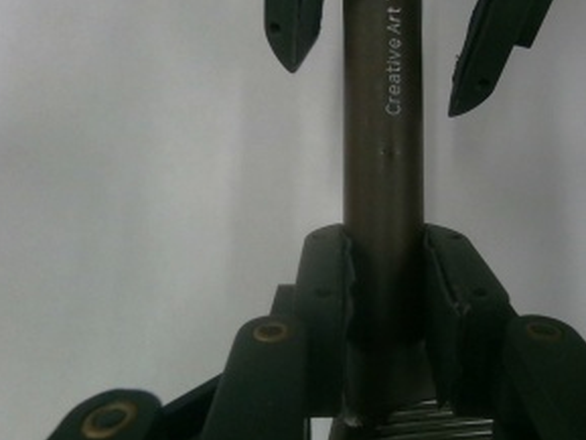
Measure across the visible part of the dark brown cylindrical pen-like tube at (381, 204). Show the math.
Actual span: about 1.5 cm
Endpoints: (345, 204), (422, 204)
Span in pixels = 422 - 345 = 77 px
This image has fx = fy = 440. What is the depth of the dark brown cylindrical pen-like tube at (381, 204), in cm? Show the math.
Depth = focal length * actual span / span in pixels = 440 * 1.5 / 77 = 8.6 cm
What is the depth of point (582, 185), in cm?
16.2
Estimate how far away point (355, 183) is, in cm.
8.3
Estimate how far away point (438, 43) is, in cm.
17.1
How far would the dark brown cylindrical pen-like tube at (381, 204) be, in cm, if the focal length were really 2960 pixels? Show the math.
Depth = focal length * actual span / span in pixels = 2960 * 1.5 / 77 = 57.7 cm
